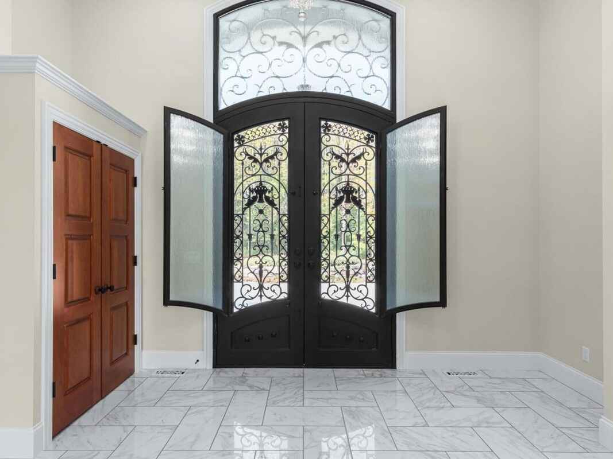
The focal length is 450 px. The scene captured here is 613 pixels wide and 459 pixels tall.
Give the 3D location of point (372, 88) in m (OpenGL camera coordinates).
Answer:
(0.66, 1.41, -4.45)

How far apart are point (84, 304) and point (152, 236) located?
4.02 feet

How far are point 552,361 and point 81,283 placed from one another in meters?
4.07

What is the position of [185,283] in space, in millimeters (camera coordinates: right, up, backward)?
(-1122, -502, -4113)

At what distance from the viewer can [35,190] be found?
2652 mm

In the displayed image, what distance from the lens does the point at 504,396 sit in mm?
3619

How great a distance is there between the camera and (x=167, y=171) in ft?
13.2

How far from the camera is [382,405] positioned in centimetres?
342

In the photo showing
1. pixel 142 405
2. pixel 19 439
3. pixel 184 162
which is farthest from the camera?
pixel 184 162

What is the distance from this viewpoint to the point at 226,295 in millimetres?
4143

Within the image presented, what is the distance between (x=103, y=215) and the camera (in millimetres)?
3512

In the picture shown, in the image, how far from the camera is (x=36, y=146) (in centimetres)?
266

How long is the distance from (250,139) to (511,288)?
9.66 ft

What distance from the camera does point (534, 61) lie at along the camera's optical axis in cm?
438

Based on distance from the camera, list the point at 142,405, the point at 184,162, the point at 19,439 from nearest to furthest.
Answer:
1. the point at 19,439
2. the point at 142,405
3. the point at 184,162

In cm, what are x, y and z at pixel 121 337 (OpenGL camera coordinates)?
(-162, -94, -389)

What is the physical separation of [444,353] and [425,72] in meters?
2.76

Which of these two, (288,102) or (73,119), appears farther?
(288,102)

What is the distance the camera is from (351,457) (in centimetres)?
261

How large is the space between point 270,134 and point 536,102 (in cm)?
262

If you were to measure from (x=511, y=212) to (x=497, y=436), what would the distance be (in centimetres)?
223

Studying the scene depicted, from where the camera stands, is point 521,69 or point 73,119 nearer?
point 73,119

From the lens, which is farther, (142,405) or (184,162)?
(184,162)
